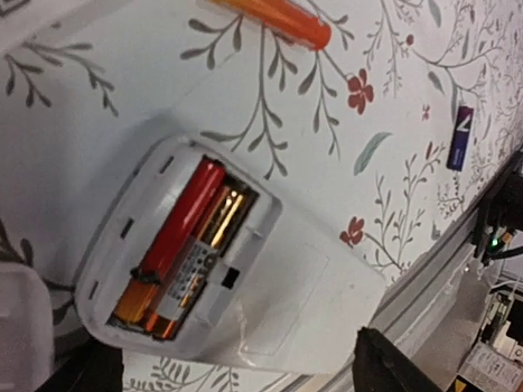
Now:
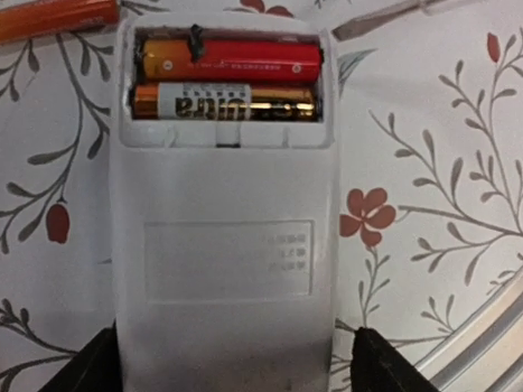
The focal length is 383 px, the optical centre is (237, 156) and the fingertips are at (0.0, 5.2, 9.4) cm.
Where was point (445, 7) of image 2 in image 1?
[423, 118]
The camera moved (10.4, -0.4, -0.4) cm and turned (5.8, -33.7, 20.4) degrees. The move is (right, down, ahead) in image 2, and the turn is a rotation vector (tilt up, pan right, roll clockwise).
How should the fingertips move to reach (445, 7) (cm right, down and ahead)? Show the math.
Same point in image 1: (423, 118)
Lens distortion: noticeable, but triangulation still works here
With the camera's turn undone = (423, 118) rotated by (-5.8, 33.7, -20.4) degrees = (821, -20)
Disparity in x = 821 - 445 = 376 px
Pixels from centre = 821 - 237 = 584 px
Depth = (focal length × move right - pixels from centre × move ahead) / disparity = (383 × 10.4 - 584 × (-0.4)) / 376 = (3983.2 - (-233.6)) / 376 = 4216.8 / 376 = 11.2 cm
Right of the camera ≈ 7.2 cm
Down from the camera ≈ -5.1 cm
Offset = (right, down, depth) - fingertips = (7.2, -5.1, 11.2) - (0.0, 5.2, 9.4) = (7.2, -10.3, 1.8) cm
Between the fingers? no
